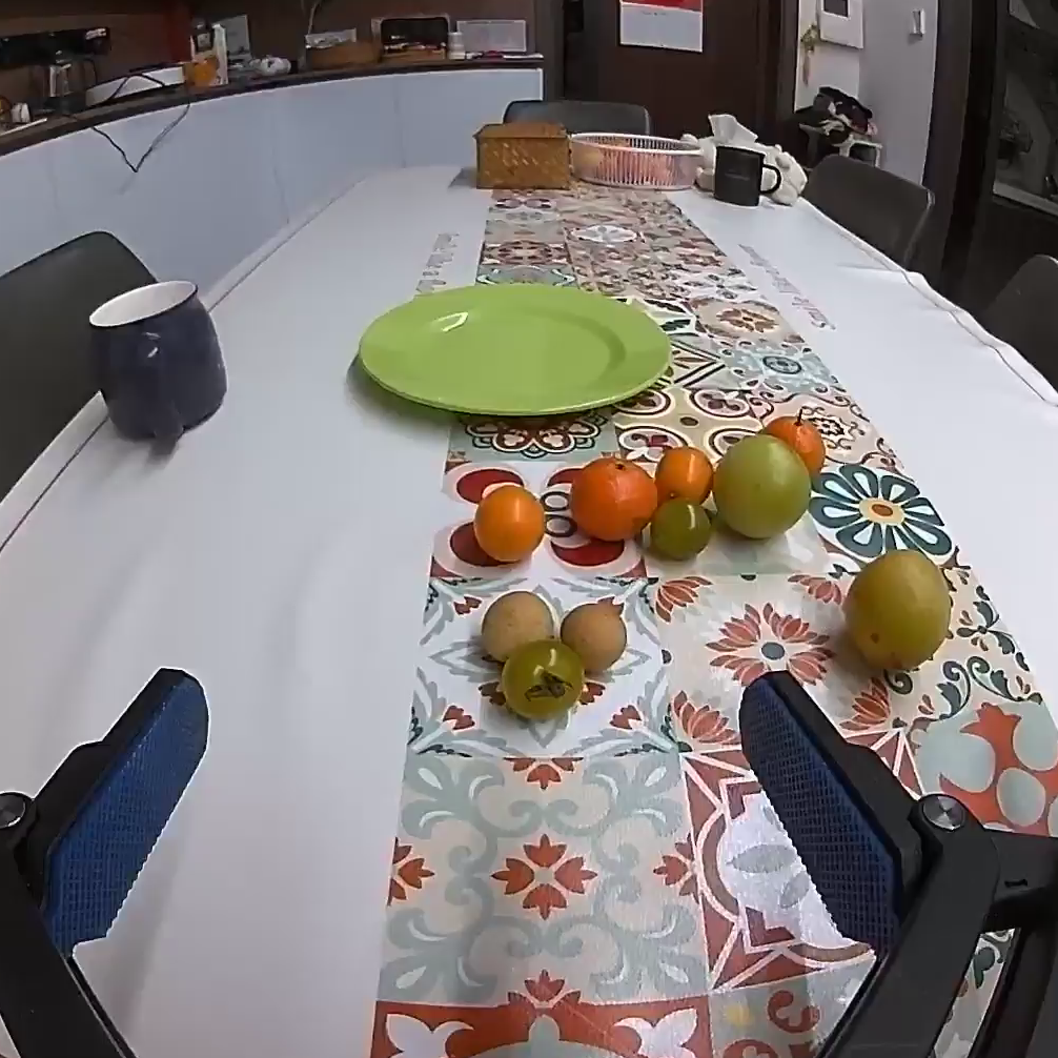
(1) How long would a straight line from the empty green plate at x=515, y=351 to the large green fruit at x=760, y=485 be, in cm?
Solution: 23.3 cm
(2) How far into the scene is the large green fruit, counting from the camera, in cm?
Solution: 27.8 cm
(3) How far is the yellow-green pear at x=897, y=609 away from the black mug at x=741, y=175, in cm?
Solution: 95.6 cm
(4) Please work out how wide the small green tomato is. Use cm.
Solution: 3.1 cm
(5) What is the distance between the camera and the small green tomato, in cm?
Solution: 21.6 cm
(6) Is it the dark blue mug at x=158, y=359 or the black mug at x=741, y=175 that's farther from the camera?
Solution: the black mug
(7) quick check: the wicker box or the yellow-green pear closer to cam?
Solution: the yellow-green pear
